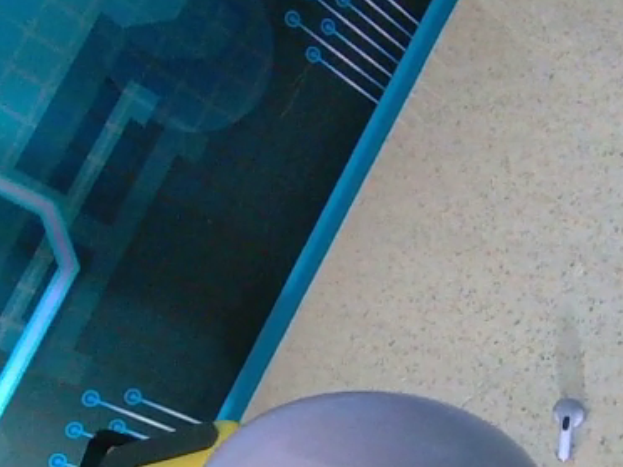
> how far is pixel (449,112) from pixel (151,333) in real life
(Unit: centimetres)
Around 38.6 centimetres.
> How far from the camera would you say pixel (459,79) is, in centimetres?
The depth is 64.4 centimetres.
> What's the distance from my viewpoint to pixel (247,348), in centimetres?
Depth: 75.7 centimetres.
> depth from camera for pixel (449,112)
(Unit: centimetres)
Close to 62.7 centimetres.
